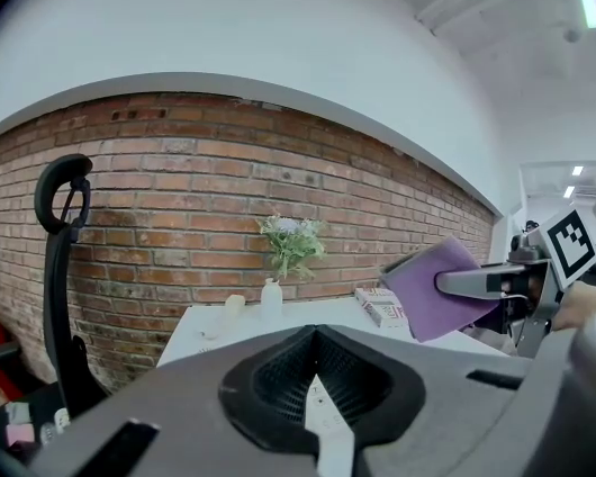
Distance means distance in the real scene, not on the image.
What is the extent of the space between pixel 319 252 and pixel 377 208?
372 millimetres

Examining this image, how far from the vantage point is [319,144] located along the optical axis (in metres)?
0.583

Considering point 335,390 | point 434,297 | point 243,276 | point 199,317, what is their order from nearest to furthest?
point 335,390
point 434,297
point 199,317
point 243,276

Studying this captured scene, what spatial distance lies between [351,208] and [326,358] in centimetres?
62.5

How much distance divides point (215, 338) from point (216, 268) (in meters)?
0.222

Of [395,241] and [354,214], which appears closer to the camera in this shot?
[354,214]

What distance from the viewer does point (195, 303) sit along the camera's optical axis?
0.501 m

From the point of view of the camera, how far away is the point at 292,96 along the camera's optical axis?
430 millimetres

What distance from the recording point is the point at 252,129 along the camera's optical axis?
50.6 centimetres

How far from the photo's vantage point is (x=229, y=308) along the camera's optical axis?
1.516 feet

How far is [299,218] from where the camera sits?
587 millimetres

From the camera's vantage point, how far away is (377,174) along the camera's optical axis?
67.6cm

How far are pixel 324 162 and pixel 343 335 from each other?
0.613 m

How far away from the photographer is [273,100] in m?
0.459

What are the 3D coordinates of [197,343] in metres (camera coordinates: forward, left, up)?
(0.329, 0.238, -0.241)

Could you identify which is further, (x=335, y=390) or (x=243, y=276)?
(x=243, y=276)

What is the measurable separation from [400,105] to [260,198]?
670 millimetres

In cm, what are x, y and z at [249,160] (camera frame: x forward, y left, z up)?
(51.6, 16.0, 25.2)

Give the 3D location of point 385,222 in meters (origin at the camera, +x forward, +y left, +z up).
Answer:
(0.713, -0.395, 0.077)

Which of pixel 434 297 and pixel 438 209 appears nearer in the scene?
pixel 434 297

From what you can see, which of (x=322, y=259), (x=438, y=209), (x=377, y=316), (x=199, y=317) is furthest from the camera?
(x=438, y=209)

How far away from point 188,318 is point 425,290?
0.561 meters

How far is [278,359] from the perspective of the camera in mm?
66
